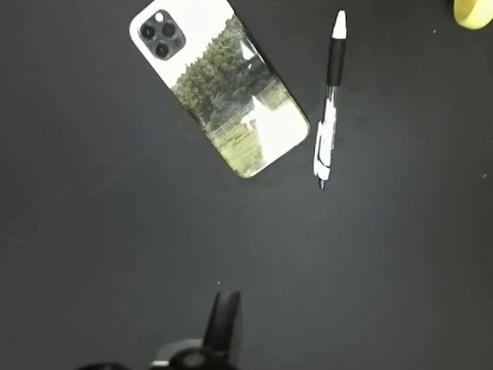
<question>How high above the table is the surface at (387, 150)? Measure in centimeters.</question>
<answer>Around 0.0 centimeters</answer>
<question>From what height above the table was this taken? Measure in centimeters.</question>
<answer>Around 42.3 centimeters</answer>
